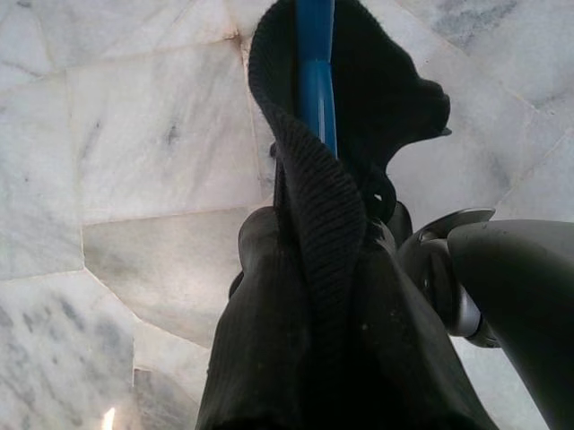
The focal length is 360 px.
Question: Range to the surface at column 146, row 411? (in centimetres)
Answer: Around 68.3 cm.

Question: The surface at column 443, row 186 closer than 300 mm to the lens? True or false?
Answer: False

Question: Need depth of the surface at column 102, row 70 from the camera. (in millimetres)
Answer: It's 686 mm away.

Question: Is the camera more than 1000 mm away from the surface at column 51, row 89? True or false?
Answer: False

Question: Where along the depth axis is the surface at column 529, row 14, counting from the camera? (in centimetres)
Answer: About 59.1 cm from the camera.

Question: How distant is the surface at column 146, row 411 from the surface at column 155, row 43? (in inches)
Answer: 27.5 in

